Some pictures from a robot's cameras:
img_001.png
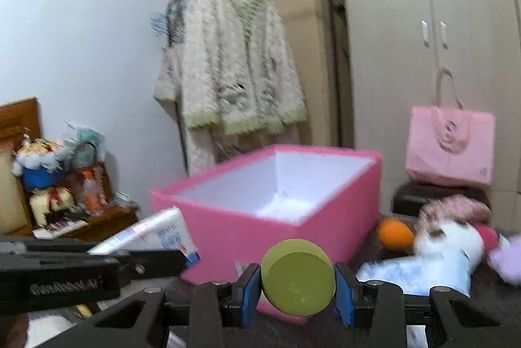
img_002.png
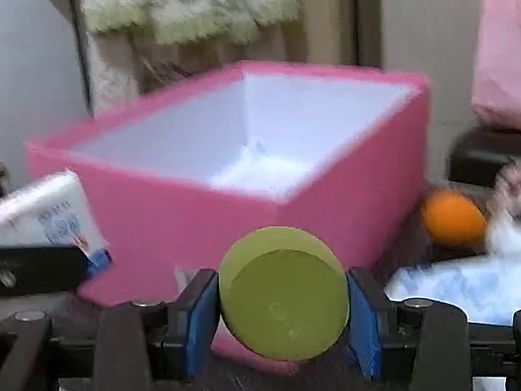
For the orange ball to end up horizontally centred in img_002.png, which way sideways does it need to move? left
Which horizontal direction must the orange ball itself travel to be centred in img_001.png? left
